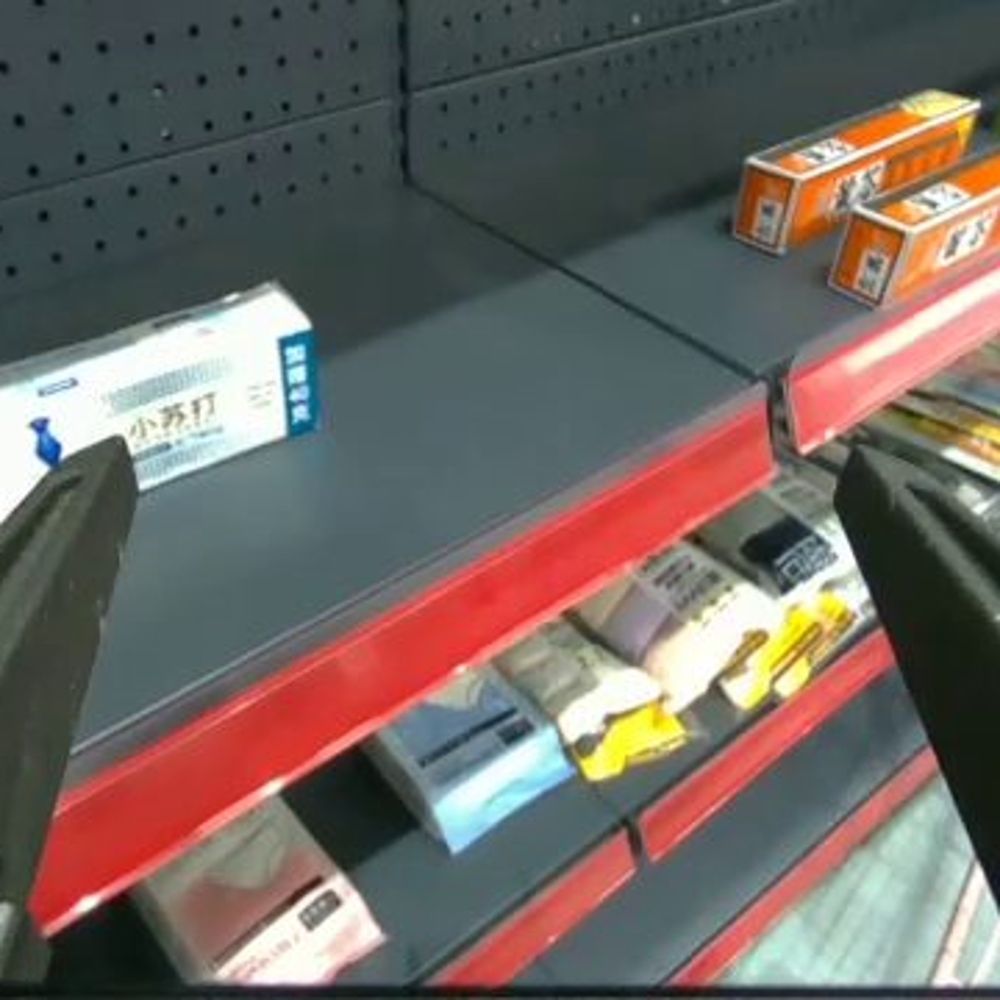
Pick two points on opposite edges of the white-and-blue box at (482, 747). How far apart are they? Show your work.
True size ≈ 12.7 cm
Opposite edges: (410, 801), (535, 709)
Size in pixels = √((535 − 410)² + (801 − 709)²) = 155 px
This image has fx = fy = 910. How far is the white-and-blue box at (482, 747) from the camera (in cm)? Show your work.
Distance = focal length × true size / size in pixels = 910 × 12.7 / 155 = 74.6 cm
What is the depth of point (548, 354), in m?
0.452
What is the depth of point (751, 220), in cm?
52.2
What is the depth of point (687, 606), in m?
0.792
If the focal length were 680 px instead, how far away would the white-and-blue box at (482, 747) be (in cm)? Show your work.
Distance = focal length × true size / size in pixels = 680 × 12.7 / 155 = 55.7 cm
